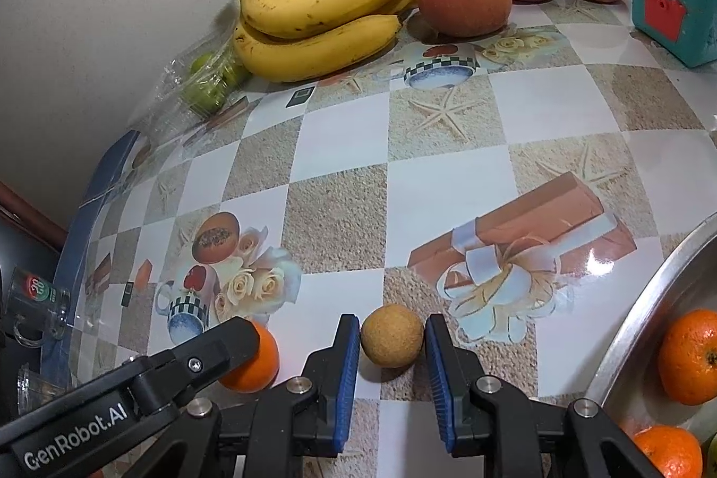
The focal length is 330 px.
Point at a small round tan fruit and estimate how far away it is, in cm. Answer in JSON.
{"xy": [391, 336], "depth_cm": 11.7}
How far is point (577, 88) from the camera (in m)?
0.155
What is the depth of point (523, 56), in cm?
18.0
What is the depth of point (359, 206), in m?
0.174
